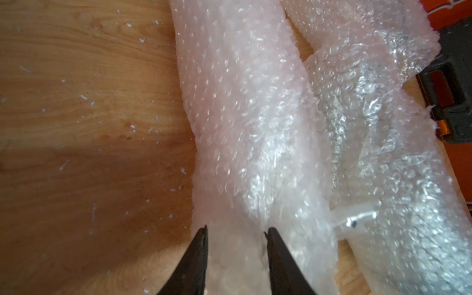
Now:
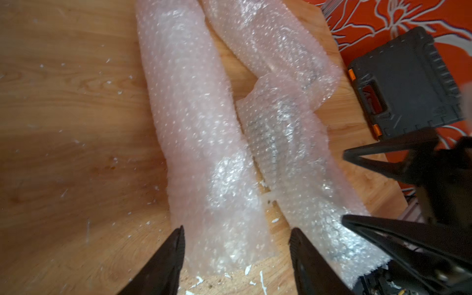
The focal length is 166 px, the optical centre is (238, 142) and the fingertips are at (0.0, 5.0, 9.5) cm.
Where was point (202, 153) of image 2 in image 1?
[246, 134]
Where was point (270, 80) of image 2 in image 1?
[353, 32]
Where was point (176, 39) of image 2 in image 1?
out of view
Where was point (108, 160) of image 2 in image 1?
[123, 127]
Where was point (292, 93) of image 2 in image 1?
[382, 54]
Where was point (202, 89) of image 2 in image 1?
[253, 30]
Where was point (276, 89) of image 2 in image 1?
[361, 46]
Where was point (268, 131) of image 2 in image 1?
[336, 108]
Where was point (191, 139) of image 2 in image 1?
[231, 111]
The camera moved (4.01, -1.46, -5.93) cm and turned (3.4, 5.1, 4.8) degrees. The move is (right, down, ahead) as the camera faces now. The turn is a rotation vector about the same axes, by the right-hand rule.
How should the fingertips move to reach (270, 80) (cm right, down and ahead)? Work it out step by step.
In image 1: (353, 32)
Lens distortion: small
Without the rotation = (353, 32) rotated by (-3.4, -5.1, -4.8) degrees = (321, 43)
Disparity in x = 321 − 270 = 51 px
Pixels from centre = 321 − 238 = 83 px
Depth = (focal length × move right − pixels from centre × move ahead) ÷ disparity = (166 × 4.01 − 83 × (-5.93)) ÷ 51 = (665.66 − (-492.19)) ÷ 51 = 1157.85 ÷ 51 = 22.7 cm
Right of the camera ≈ 4.4 cm
Down from the camera ≈ -8.0 cm
Offset = (right, down, depth) − fingertips = (4.4, -8.0, 22.7) − (0.0, 5.0, 9.5) = (4.4, -13.0, 13.2) cm
Between the fingers? no
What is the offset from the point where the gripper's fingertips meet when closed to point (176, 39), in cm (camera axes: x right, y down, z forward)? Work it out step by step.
In image 1: out of view, so can't triangulate
Depth by eye ≈ 19.3 cm
Right of the camera ≈ -7.3 cm
Down from the camera ≈ -11.3 cm
Offset = (right, down, depth) − fingertips = (-7.3, -11.3, 19.3) − (0.0, 5.0, 9.5) = (-7.3, -16.3, 9.8) cm
Between the fingers? no
